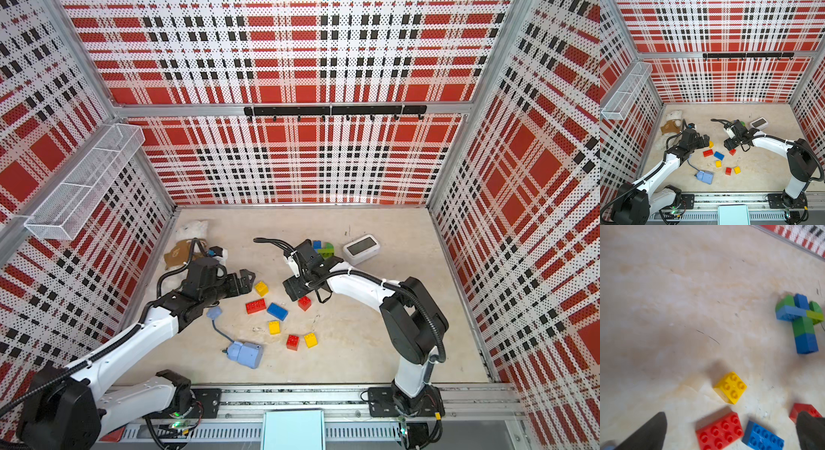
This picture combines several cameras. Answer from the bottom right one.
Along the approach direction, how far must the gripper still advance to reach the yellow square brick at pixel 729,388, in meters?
about 0.080 meters
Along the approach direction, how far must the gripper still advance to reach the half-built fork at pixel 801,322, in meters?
about 0.238 meters
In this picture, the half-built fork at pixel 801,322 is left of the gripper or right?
right
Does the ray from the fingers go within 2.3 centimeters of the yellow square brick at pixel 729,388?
no
